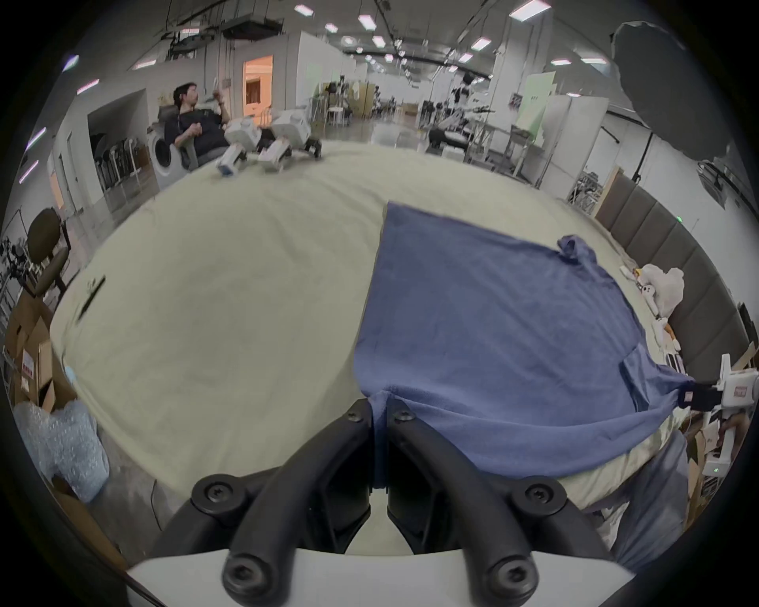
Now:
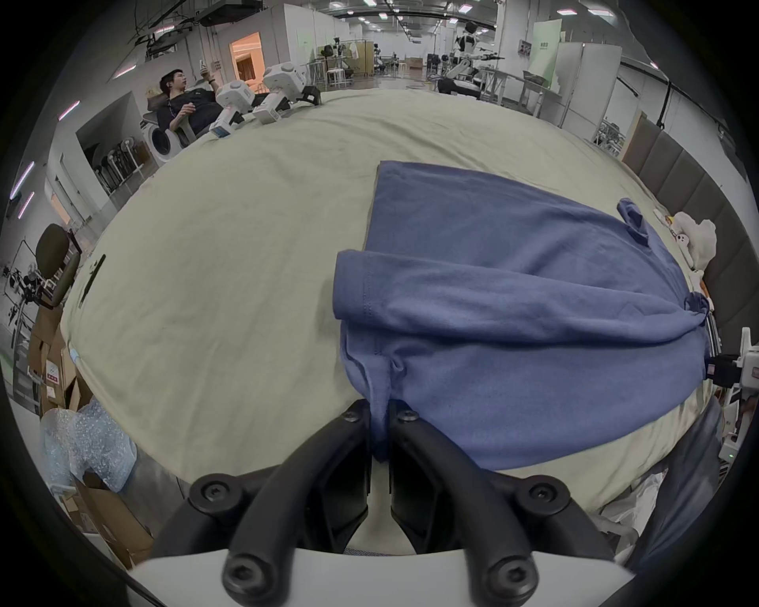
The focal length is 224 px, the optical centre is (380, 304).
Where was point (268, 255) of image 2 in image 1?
[279, 333]
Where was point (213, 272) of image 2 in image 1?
[230, 339]
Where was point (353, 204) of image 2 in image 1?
[348, 293]
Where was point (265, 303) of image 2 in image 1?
[280, 376]
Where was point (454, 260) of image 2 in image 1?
[422, 351]
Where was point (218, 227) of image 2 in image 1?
[229, 292]
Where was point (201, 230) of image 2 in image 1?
[212, 290]
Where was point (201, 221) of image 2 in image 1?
[211, 279]
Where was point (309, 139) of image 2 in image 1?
[309, 206]
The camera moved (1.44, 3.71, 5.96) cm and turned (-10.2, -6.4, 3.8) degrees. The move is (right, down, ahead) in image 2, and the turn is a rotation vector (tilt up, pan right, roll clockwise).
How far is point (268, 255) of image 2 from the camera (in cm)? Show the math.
Match in image 1: (279, 333)
Lens distortion: too large to triangulate
Estimated depth ≈ 16.7 cm
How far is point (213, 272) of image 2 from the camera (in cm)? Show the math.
Match in image 1: (230, 339)
Lens distortion: too large to triangulate
Estimated depth ≈ 16.2 cm
